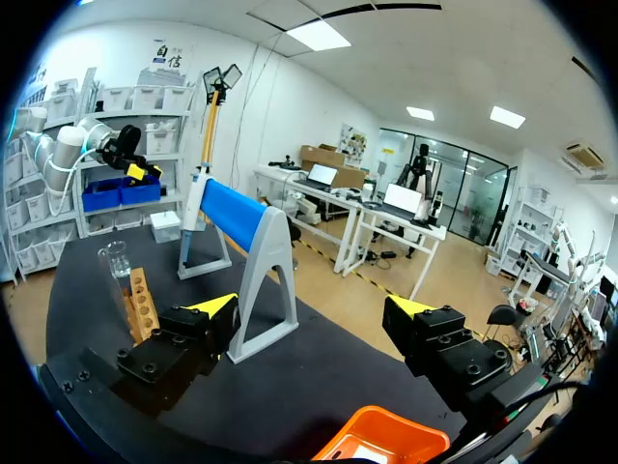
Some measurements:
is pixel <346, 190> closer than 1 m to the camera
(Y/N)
N
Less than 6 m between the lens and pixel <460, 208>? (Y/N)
Y
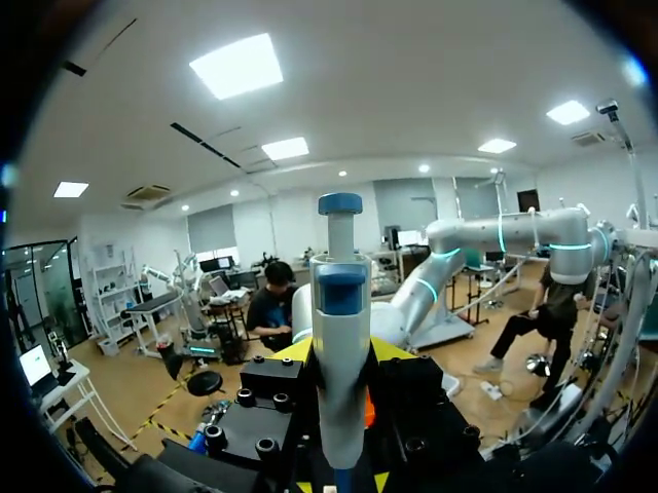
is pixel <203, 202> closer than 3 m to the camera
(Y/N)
N
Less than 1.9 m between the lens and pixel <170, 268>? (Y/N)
N
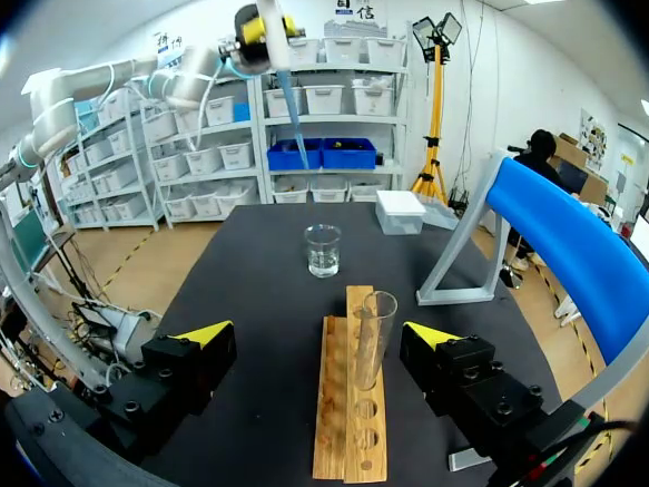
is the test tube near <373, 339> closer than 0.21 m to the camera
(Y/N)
Y
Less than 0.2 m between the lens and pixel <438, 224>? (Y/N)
N
